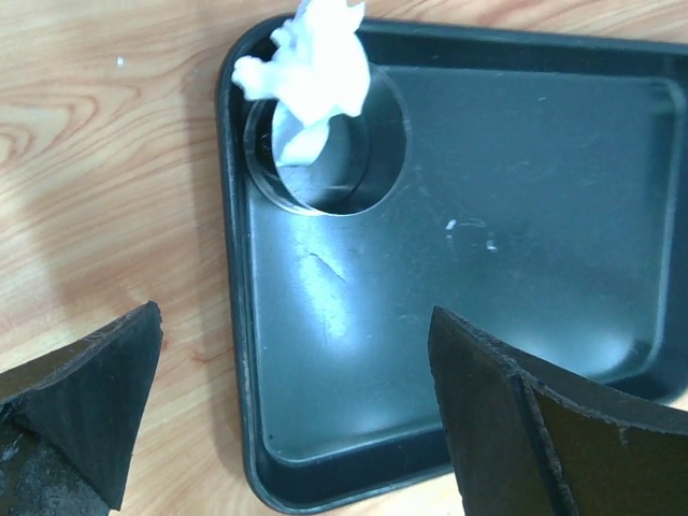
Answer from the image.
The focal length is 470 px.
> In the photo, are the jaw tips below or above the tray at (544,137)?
below
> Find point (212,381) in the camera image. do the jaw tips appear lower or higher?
higher
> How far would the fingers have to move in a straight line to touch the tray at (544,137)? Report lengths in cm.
22.4
